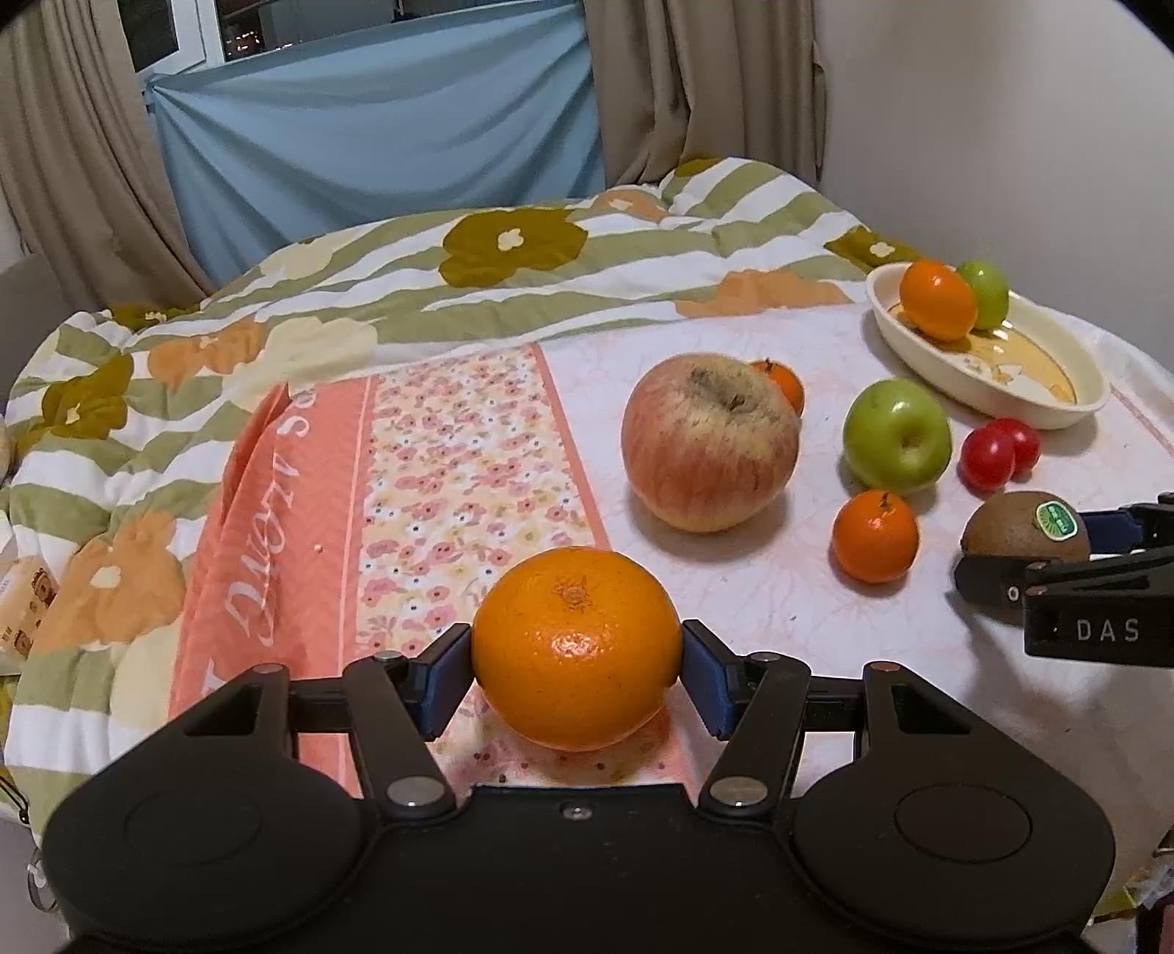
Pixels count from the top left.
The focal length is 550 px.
The span of the large orange at (577,637) from edge to edge is 53 millimetres.
The distance separating the large orange at (577,637) and the kiwi at (1004,528) is roughly 176 millimetres.
From the camera's viewpoint, the farther of the large orange at (577,637) and the blue sheet at (467,107) is the blue sheet.
The picture puts the kiwi at (1004,528) at a depth of 168 millimetres.
